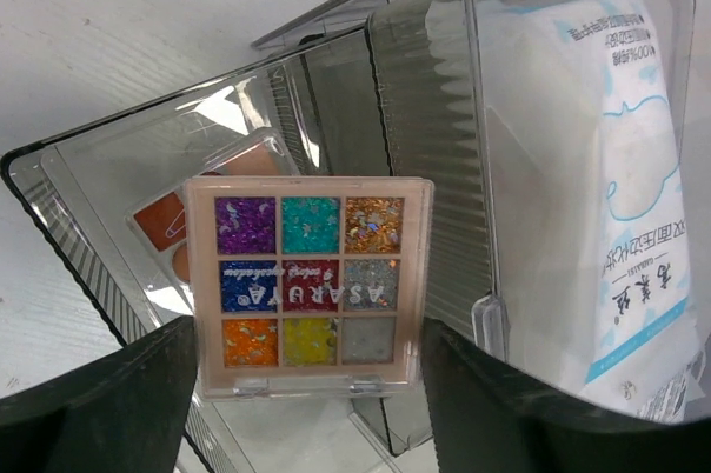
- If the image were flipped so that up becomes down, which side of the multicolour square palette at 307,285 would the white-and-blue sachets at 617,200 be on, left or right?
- Right.
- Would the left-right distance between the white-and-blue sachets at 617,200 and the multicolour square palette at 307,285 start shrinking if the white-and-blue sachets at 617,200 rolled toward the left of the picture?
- Yes.
